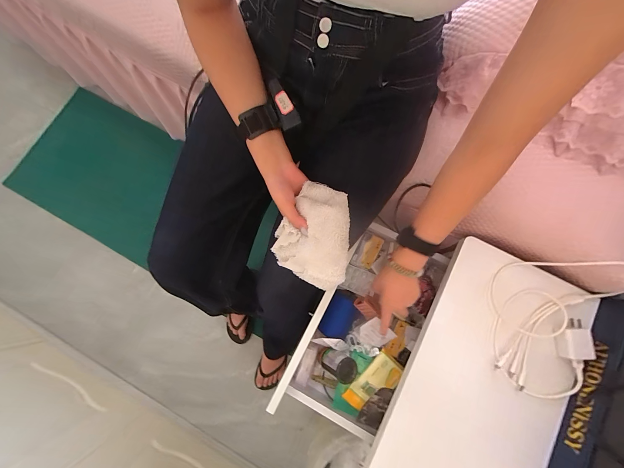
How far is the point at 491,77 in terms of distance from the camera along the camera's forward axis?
1.382 feet

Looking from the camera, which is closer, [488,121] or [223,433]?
[488,121]

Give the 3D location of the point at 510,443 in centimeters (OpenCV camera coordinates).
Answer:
(33.3, 35.2, 43.9)

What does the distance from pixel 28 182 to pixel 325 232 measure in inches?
49.01

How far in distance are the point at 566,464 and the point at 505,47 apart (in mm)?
660

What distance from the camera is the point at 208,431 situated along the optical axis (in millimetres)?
825

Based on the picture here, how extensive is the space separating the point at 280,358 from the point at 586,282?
2.583 feet

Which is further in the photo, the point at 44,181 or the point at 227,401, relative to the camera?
the point at 44,181

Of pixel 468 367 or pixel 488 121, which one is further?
pixel 468 367

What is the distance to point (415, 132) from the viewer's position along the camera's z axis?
1.470ft

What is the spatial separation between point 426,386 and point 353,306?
0.614 feet

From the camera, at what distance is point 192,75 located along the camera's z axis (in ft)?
1.840

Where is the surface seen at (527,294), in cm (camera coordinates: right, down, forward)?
(39.8, 11.2, 48.4)

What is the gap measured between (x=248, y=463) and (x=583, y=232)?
3.381ft

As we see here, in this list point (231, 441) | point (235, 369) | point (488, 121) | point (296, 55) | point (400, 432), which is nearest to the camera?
point (488, 121)

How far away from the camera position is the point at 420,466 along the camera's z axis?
18.12 inches

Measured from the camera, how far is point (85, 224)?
1160mm

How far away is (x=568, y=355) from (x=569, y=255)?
6.61 inches

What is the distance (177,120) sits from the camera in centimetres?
86.4

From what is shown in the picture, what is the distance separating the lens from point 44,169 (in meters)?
1.021

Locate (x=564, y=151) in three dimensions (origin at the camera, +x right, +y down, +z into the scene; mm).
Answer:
(417, -137, 434)

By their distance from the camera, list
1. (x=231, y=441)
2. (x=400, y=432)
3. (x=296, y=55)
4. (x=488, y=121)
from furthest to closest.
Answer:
(x=231, y=441) → (x=400, y=432) → (x=296, y=55) → (x=488, y=121)

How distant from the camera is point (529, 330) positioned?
18.42 inches
